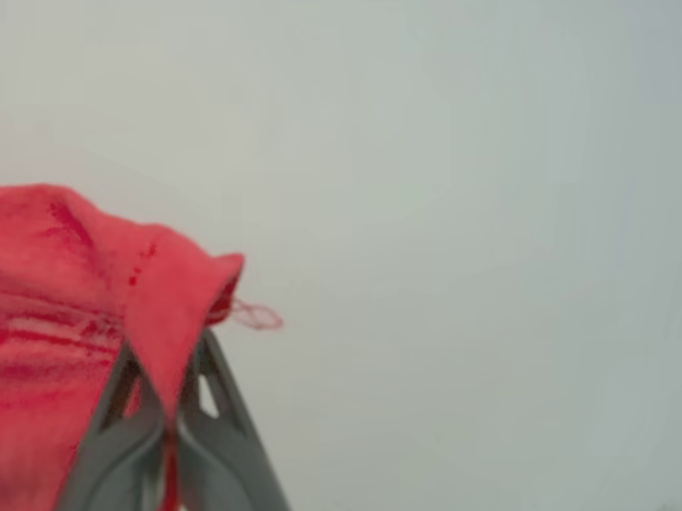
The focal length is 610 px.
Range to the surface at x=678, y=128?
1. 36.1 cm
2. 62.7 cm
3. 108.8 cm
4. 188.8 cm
1. 36.1 cm
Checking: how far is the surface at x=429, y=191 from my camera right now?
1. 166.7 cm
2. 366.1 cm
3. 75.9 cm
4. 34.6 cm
4. 34.6 cm
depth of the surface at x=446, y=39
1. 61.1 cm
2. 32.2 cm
2. 32.2 cm
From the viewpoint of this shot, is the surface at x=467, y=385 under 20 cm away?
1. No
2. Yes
1. No
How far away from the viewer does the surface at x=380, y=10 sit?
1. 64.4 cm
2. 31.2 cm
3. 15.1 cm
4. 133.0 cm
2. 31.2 cm
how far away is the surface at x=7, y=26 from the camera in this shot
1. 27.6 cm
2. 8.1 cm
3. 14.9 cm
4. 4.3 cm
1. 27.6 cm
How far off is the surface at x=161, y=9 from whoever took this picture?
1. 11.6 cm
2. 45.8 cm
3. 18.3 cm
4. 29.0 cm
4. 29.0 cm
